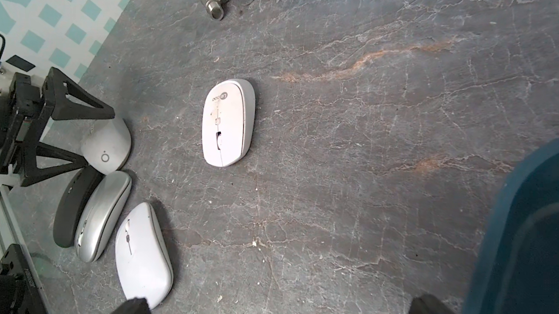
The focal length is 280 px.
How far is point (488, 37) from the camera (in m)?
0.22
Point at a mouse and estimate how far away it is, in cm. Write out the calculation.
Pixel: (143, 260)
Endpoints: (128, 213), (154, 307)
Size in the image = √((154 − 128)² + (307 − 213)²) = 98 px
True size ≈ 10.3 cm
Distance = focal length × true size ÷ size in the image = 280 × 10.3 ÷ 98 = 29.4 cm
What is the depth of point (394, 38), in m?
0.26
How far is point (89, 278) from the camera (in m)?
0.35
